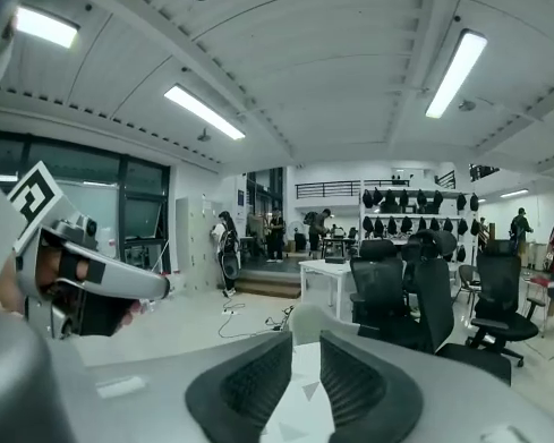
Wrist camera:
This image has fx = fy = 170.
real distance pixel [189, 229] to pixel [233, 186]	7.1 ft
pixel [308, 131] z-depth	9.3 ft
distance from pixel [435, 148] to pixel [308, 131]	8.3 ft
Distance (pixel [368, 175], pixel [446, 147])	13.5 ft
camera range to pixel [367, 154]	9.9 ft
